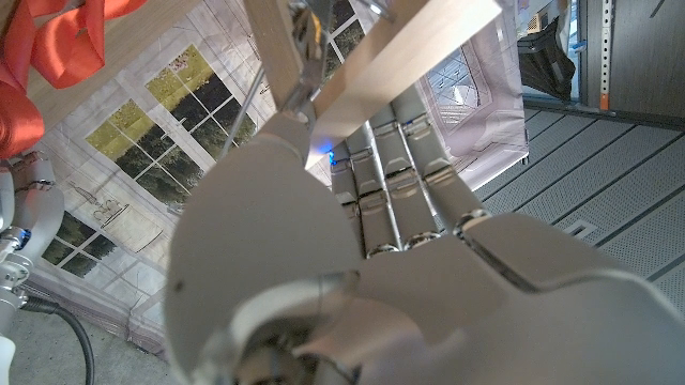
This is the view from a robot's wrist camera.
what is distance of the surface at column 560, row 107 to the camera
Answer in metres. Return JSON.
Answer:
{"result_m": 1.790}
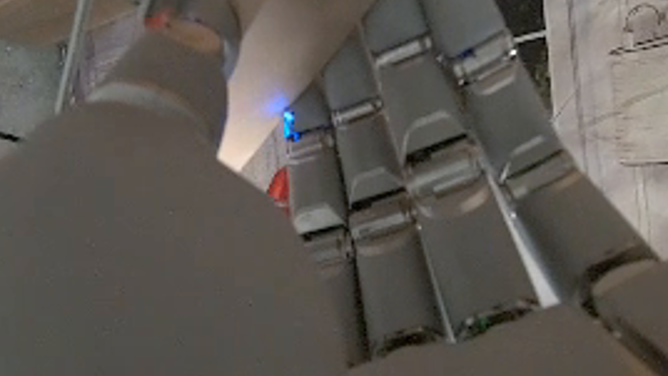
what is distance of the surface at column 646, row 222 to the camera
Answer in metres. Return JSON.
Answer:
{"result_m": 0.574}
